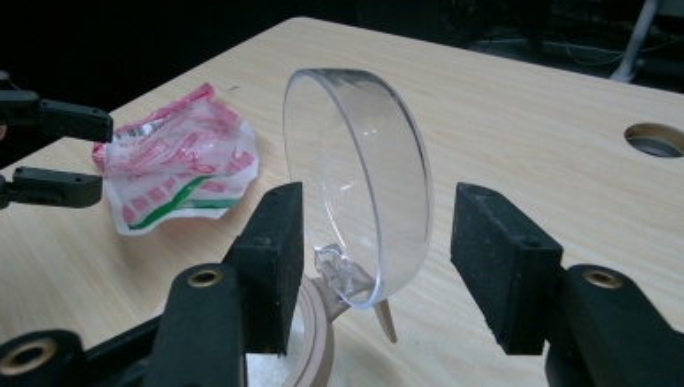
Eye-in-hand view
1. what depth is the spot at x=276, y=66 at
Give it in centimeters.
The spot at x=276, y=66 sits about 52.8 centimeters away.
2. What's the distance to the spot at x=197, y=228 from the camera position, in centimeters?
Roughly 32.7 centimeters.
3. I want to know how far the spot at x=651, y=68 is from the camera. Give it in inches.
About 56.2 inches from the camera.
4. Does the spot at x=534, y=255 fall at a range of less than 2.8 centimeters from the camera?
no
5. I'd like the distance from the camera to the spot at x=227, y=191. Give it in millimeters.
The depth is 307 millimeters.
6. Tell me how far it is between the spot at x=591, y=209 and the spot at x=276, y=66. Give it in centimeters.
Close to 41.3 centimeters.
